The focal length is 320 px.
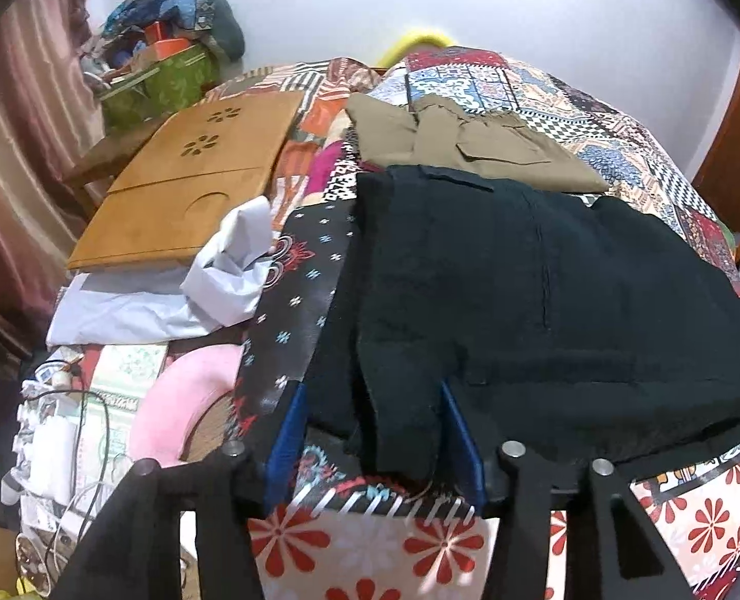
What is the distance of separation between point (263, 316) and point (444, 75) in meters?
0.64

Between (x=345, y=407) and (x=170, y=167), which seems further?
(x=170, y=167)

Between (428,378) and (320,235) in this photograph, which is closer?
(428,378)

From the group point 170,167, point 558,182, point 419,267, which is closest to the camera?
point 419,267

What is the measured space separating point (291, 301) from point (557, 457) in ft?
0.52

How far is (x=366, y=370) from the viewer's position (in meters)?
0.12

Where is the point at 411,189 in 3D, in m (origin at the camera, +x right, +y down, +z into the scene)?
(0.024, -0.065, 0.175)

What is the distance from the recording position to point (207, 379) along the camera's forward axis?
320 millimetres

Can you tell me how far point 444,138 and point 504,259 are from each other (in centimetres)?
23.1

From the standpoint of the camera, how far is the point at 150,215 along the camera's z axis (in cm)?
36.7

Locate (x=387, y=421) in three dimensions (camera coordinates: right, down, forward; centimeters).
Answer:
(0.6, 4.5, 11.0)

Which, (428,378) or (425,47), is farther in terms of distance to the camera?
(425,47)

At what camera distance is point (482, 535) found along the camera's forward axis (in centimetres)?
11.2

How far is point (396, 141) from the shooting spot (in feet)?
1.07

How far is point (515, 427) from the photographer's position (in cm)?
12.2

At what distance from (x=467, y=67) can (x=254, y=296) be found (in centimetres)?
65.0

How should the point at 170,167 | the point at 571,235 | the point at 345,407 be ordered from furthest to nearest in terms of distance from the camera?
the point at 170,167
the point at 571,235
the point at 345,407

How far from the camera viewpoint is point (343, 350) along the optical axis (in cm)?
14.3

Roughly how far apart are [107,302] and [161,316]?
5.21 inches

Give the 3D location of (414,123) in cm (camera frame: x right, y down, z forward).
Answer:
(5.5, -21.8, 34.4)

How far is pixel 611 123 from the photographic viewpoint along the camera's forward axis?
0.45 meters

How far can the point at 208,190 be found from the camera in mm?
388
